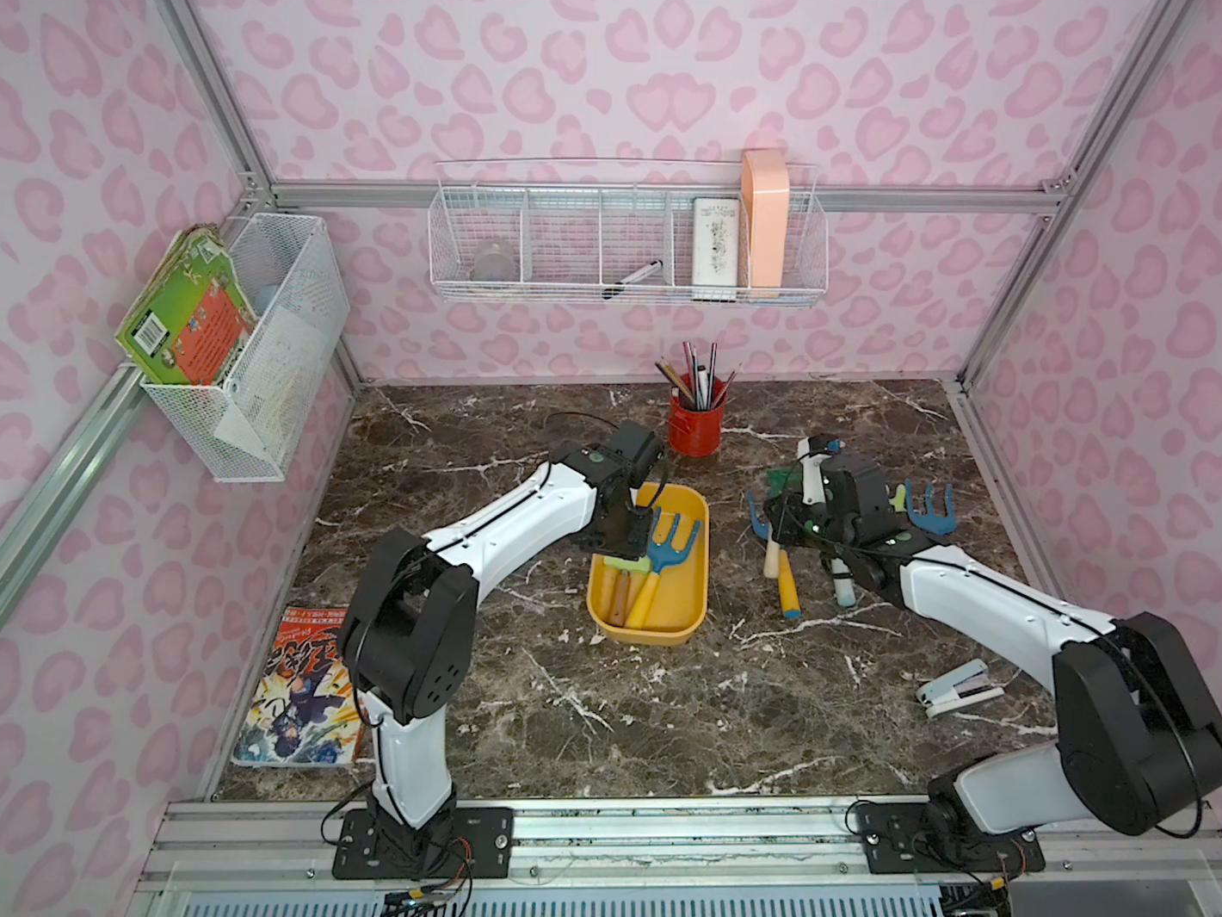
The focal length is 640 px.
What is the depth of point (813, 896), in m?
0.717
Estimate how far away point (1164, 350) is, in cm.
84.0
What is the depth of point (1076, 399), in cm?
100.4
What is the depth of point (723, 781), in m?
0.797
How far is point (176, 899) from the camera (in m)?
0.721
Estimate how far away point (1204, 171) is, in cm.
77.3
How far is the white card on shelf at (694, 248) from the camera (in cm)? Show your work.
Edge pixels: (694, 199), (694, 298)
Real size ≈ 14.5 cm
Size in the image = 298 − 199 = 99 px
Distance = focal length × real size / size in the image = 640 × 14.5 / 99 = 93.7 cm
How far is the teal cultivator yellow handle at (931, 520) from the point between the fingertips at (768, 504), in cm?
31.7
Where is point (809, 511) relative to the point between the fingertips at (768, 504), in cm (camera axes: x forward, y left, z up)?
-11.1, -2.6, 0.2
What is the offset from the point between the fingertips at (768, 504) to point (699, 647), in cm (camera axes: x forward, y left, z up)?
-0.9, 10.0, -20.1
